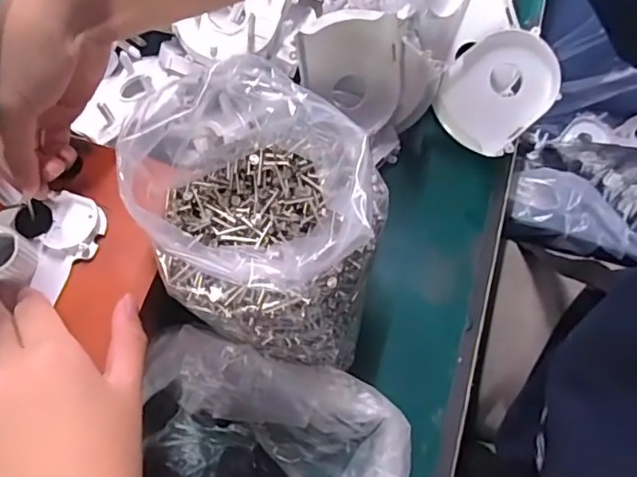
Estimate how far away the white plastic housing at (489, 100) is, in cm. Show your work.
Endpoints: (544, 40), (451, 136)
Real size ≈ 9.4 cm
Size in the image = √((544 − 451)² + (136 − 40)²) = 134 px
Focal length ≈ 550 px
Depth = focal length × real size / size in the image = 550 × 9.4 / 134 = 38.6 cm
